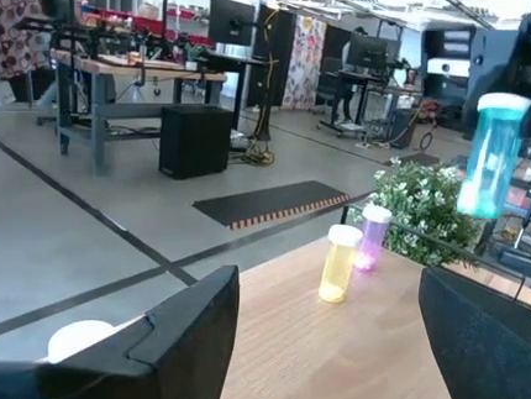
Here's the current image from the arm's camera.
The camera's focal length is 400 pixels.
Seen from the reverse side of a transparent slide of this photo, which side of the yellow bottle at [338, 263] is the teal cylinder at [490, 157] on: right or left?
left

Turn the picture upside down. Is the yellow bottle at [338, 263] now to the left or right of the teal cylinder at [490, 157]?
right

Under the rule 'ignore the yellow bottle at [338, 263] unless it is the nearer of it and the teal cylinder at [490, 157] to the lens', is the yellow bottle at [338, 263] ignored?
yes

